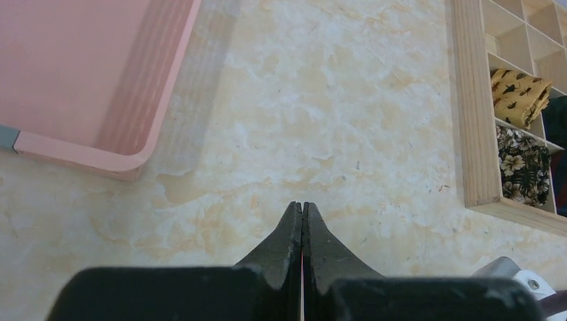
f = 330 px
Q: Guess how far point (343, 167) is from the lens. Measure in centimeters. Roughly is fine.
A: 36cm
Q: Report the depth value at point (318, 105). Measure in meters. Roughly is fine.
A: 0.37m
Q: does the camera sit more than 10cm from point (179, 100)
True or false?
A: True
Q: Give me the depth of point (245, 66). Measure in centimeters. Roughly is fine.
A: 35cm
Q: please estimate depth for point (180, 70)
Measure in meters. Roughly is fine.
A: 0.32m
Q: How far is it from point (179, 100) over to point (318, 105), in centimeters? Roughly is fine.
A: 15cm
